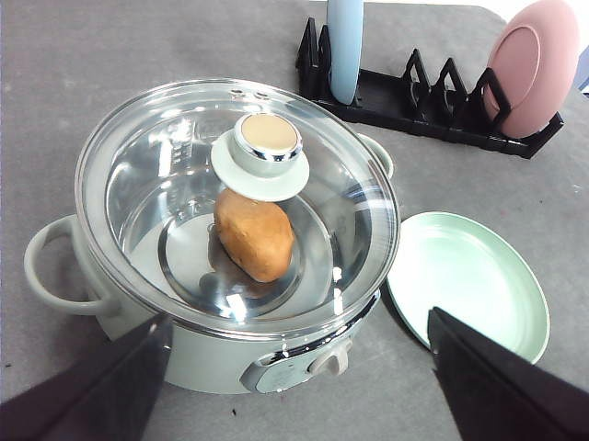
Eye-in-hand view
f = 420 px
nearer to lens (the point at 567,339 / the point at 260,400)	The point at 260,400
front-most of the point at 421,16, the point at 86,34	The point at 86,34
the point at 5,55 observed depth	0.52 meters
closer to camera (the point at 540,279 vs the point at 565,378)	The point at 565,378
